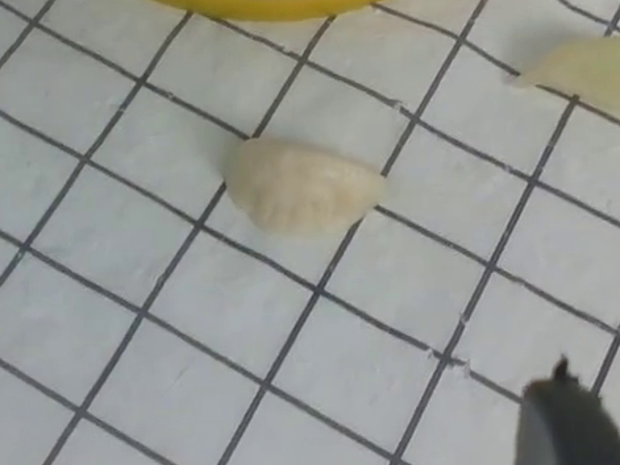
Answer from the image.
From where the picture was taken, the surface at x=155, y=102 is about 17.2 in away.
From where the picture was taken, the surface at x=574, y=49 is about 18.1 in away.
From where the picture was taken, the surface at x=557, y=319 is about 16.8 in away.
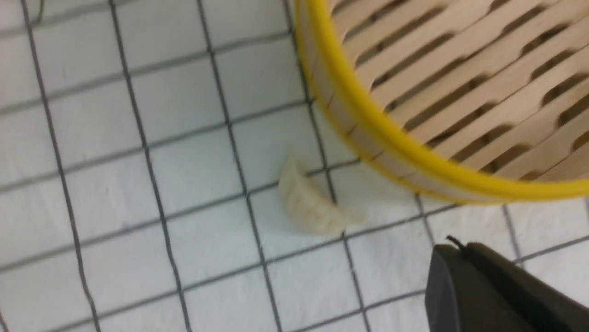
From where the picture was taken, the surface at x=350, y=251 is about 9.4 in away.
From where the picture was taken, the surface at x=237, y=250 is about 9.2 in away.
From where the picture was taken, the surface at x=231, y=212 is about 9.3 in away.
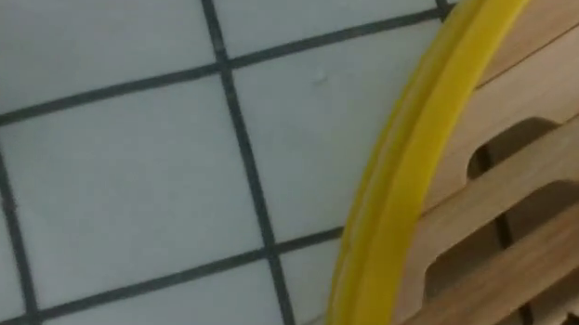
From where the picture was taken, the surface at x=95, y=218 is about 7.0 in away.
From where the picture was taken, the surface at x=81, y=69 is about 7.1 in away.
From where the picture was taken, the surface at x=41, y=157 is about 7.0 in away.
